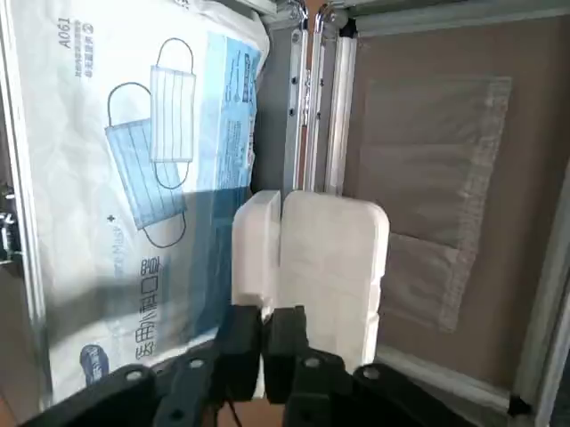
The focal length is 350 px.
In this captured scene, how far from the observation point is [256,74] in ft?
0.723

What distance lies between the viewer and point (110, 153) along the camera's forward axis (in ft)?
0.542

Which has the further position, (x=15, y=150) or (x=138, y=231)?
(x=138, y=231)

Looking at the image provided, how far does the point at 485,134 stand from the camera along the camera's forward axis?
0.196 meters

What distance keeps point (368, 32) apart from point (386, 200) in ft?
0.379

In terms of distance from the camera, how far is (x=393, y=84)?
228 mm

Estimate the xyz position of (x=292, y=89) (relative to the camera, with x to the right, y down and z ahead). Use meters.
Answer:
(0.003, -0.085, 0.228)

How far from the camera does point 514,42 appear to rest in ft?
0.613

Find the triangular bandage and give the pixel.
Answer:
(312,268)

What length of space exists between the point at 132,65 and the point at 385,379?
0.547ft

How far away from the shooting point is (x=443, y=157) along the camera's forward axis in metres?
0.211

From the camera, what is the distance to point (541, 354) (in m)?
0.190

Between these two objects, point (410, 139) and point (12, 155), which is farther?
point (410, 139)

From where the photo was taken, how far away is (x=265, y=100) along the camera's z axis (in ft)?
0.785

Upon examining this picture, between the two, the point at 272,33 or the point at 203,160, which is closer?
the point at 203,160

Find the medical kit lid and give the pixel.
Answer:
(444, 205)

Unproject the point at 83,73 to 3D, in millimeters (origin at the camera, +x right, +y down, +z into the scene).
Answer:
(-88, -62, 148)

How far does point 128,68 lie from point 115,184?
2.19 inches

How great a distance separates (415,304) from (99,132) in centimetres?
21.8
